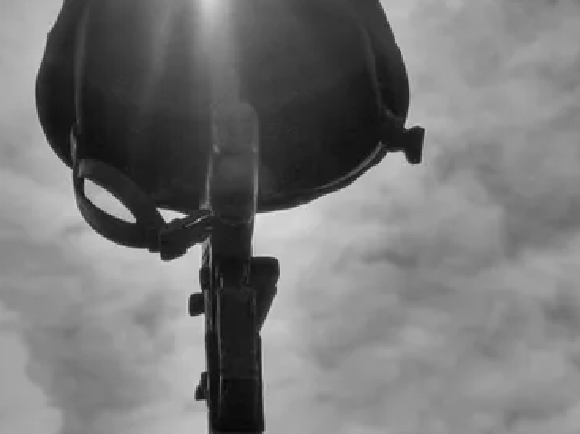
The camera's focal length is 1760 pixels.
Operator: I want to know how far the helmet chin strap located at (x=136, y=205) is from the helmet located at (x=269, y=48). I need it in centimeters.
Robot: 12.5 cm
